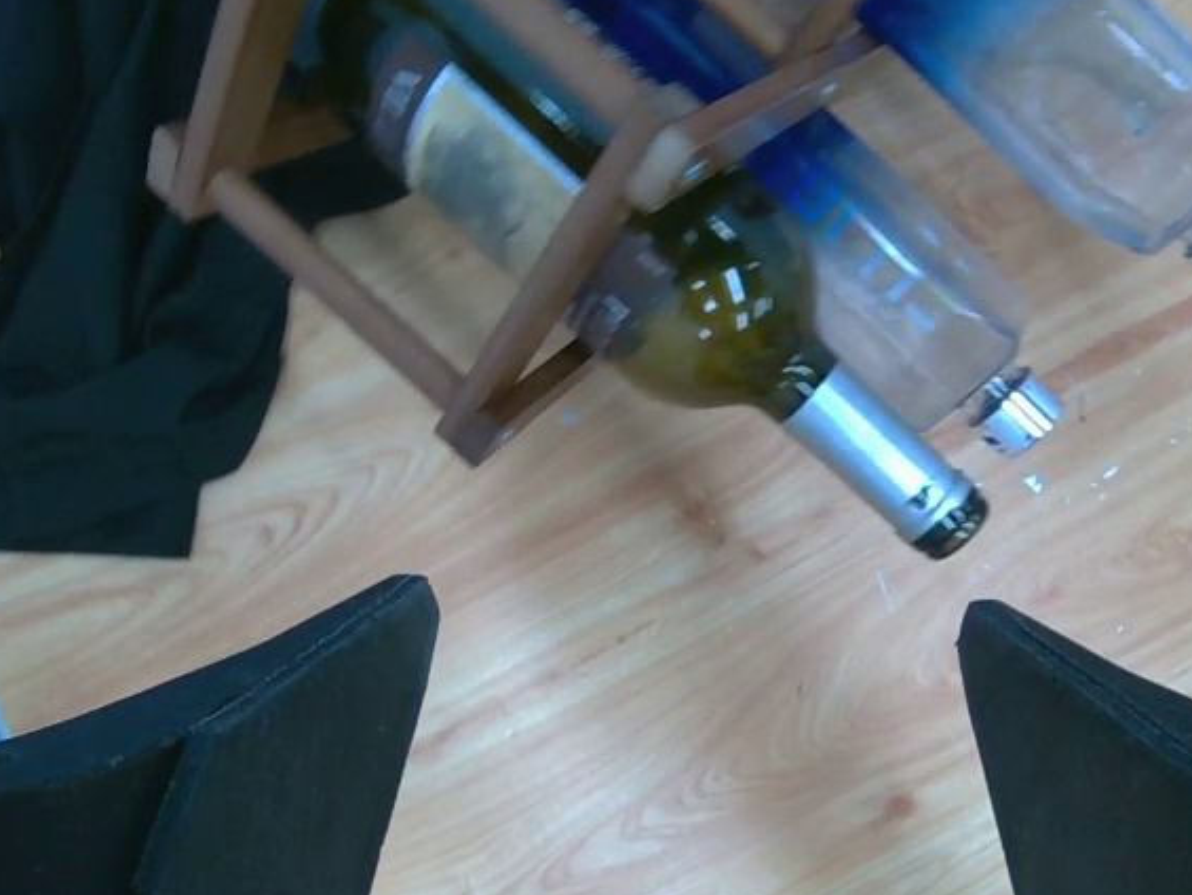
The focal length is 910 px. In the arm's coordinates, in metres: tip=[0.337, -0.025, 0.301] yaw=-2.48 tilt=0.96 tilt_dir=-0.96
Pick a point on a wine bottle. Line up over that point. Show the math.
Wine bottle: at (716, 336)
Spot straight below the gripper: (650, 584)
Gap right in the image ~ 0.012 m
Gap up in the image ~ 0.074 m
Image right, in the arm's axes = (cos(yaw), sin(yaw)) = (cos(-2.48), sin(-2.48)) = (-0.789, -0.614)
Image up, in the arm's axes = (-sin(yaw), cos(yaw)) = (0.614, -0.789)
Move = gap right * image right + gap up * image up = 0.012 * (-0.789, -0.614) + 0.074 * (0.614, -0.789) = (0.036, -0.066) m
New position = tip + move = (0.337, -0.025) + (0.036, -0.066) = (0.373, -0.091) m
Distance to move = sqrt(0.036**2 + (-0.066)**2) = 0.075 m
Lined up before moving (within 0.02 m)? 0.075 >= 0.02, so no
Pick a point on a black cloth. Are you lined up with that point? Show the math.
Black cloth: at (60, 336)
Spot straight below the gripper: (650, 584)
Gap right in the image ~ -0.248 m
Gap up in the image ~ 0.095 m
Image right, in the arm's axes = (cos(yaw), sin(yaw)) = (cos(-2.48), sin(-2.48)) = (-0.789, -0.614)
Image up, in the arm's axes = (-sin(yaw), cos(yaw)) = (0.614, -0.789)
Move = gap right * image right + gap up * image up = -0.248 * (-0.789, -0.614) + 0.095 * (0.614, -0.789) = (0.254, 0.077) m
New position = tip + move = (0.337, -0.025) + (0.254, 0.077) = (0.591, 0.052) m
Distance to move = sqrt(0.254**2 + 0.077**2) = 0.265 m
Lined up (within 0.02 m)? 0.265 >= 0.02, so no
